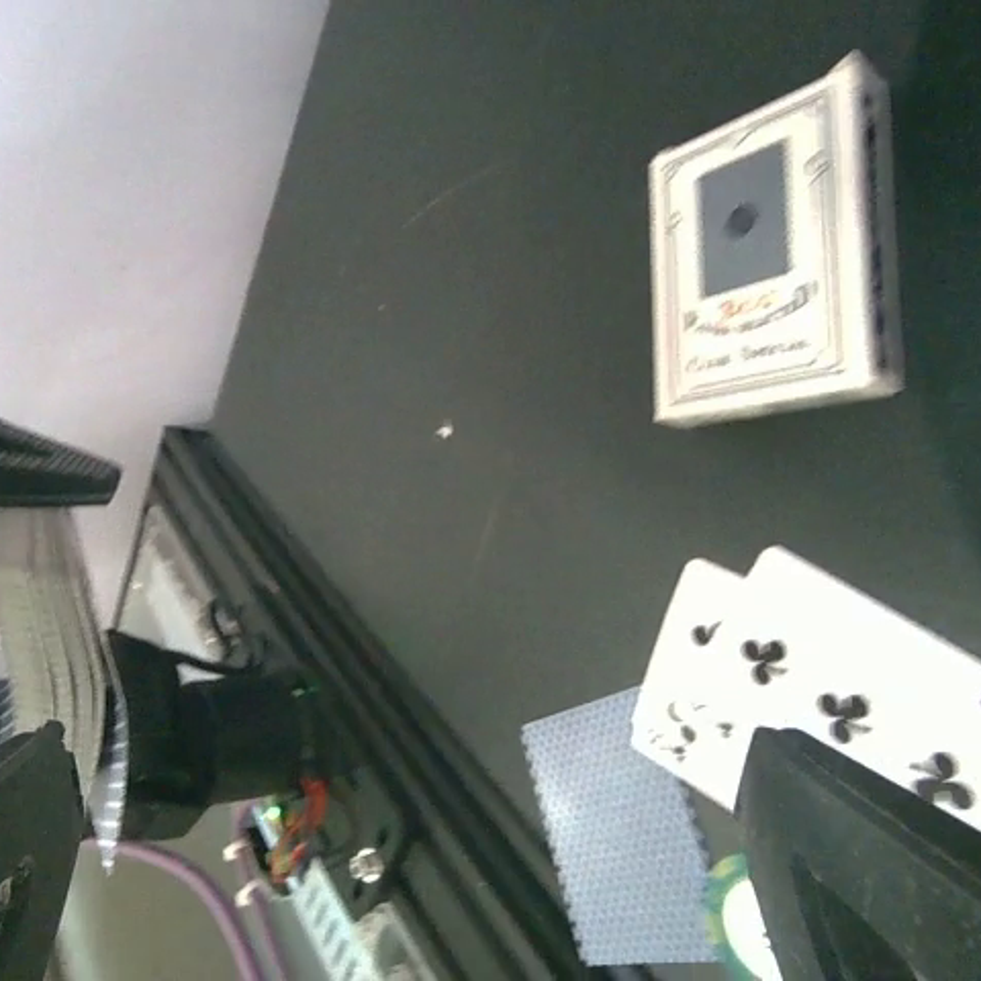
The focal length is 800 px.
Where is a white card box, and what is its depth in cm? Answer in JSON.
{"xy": [773, 205], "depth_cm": 22.7}
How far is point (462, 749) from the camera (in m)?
0.344
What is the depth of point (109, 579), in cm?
70.7
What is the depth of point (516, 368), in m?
0.336
